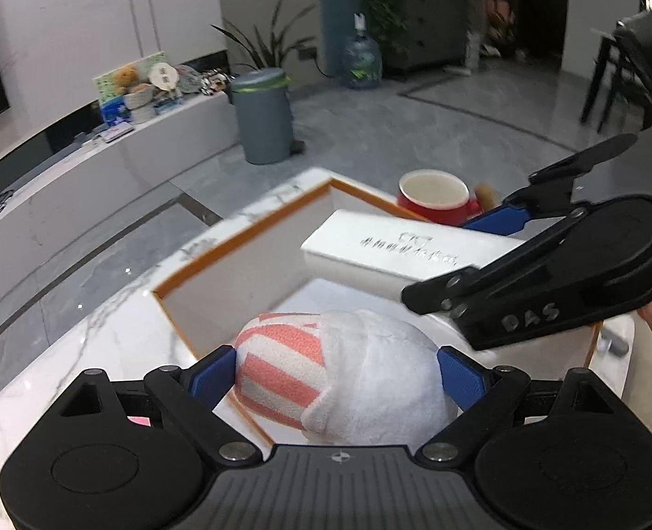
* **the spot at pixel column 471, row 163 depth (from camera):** 1.41m
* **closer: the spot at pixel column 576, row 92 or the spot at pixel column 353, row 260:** The spot at pixel column 353, row 260
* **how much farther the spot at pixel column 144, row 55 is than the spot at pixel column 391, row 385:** 1.20m
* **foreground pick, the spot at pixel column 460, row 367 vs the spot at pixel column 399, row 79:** The spot at pixel column 460, row 367
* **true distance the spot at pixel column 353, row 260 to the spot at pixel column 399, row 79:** 2.75m
